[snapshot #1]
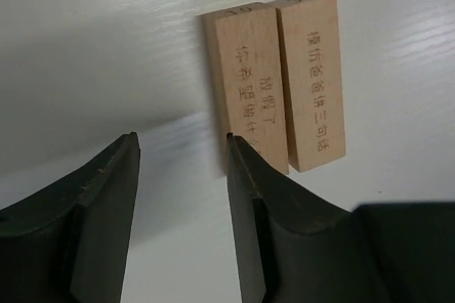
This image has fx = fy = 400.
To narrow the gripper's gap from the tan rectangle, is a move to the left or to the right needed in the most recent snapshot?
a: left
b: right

b: right

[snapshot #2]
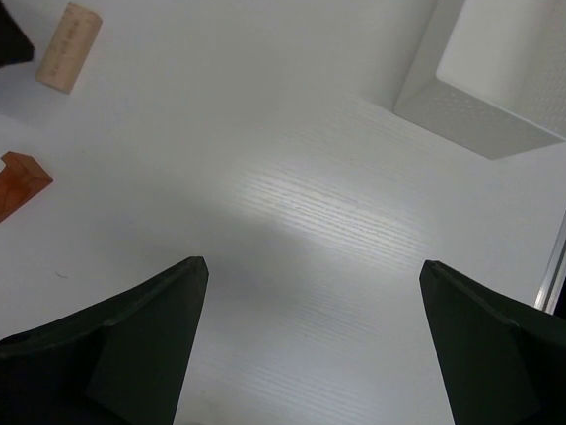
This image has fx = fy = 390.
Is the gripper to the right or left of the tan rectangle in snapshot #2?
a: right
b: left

a: right

